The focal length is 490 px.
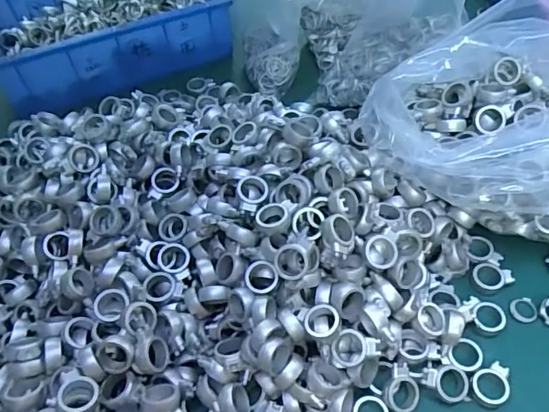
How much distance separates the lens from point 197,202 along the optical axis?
423 mm

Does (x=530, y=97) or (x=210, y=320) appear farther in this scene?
(x=530, y=97)

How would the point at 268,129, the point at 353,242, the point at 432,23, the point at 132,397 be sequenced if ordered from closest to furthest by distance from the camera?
1. the point at 132,397
2. the point at 353,242
3. the point at 268,129
4. the point at 432,23

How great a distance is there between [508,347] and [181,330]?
0.827 ft

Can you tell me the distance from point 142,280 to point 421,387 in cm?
22.9

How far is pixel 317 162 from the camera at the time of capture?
1.266 feet

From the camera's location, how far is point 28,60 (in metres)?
0.51

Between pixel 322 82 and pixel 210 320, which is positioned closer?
pixel 210 320

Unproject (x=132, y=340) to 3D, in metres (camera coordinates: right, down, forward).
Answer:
(-0.100, 0.095, 0.346)

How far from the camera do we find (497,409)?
34.7cm

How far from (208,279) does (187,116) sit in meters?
0.21

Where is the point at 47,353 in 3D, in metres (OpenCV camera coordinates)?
(-0.161, 0.105, 0.350)

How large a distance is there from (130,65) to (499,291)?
458mm

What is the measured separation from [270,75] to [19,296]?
0.34 metres

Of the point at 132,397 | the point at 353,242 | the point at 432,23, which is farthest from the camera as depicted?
the point at 432,23

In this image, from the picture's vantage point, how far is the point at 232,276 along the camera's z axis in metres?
0.37

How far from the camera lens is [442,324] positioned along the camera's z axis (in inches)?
14.42

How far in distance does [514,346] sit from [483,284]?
2.15 inches

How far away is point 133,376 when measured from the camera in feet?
1.14

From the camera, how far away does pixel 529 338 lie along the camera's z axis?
0.38m

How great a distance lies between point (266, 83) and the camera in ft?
1.84

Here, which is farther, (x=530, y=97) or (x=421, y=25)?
(x=421, y=25)

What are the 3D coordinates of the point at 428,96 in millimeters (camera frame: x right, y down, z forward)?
(148, -105, 462)
